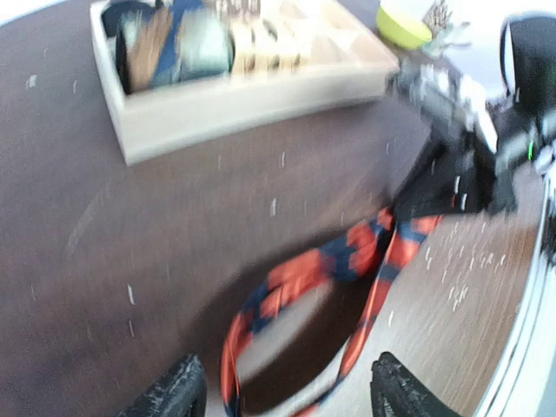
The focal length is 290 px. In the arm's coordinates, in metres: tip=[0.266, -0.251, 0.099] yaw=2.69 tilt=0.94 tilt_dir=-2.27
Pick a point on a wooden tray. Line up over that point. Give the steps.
Wooden tray: at (161, 121)
Where the gripper would land: (242, 362)
Error right in the picture ≈ -0.077 m
Error up in the picture ≈ 0.149 m
Picture right, in the arm's axes = (cos(yaw), sin(yaw)) = (cos(2.69), sin(2.69)) = (-0.900, 0.436)
Picture up, in the arm's axes = (-sin(yaw), cos(yaw)) = (-0.436, -0.900)
Move = error right × picture right + error up × picture up = -0.077 × (-0.900, 0.436) + 0.149 × (-0.436, -0.900) = (0.004, -0.168) m
New position = tip + move = (0.266, -0.251) + (0.004, -0.168) = (0.270, -0.419) m
Distance to move = √(0.004² + (-0.168)²) = 0.168 m
Lined up before the move (within 0.02 m)? 0.168 ≥ 0.02, so no
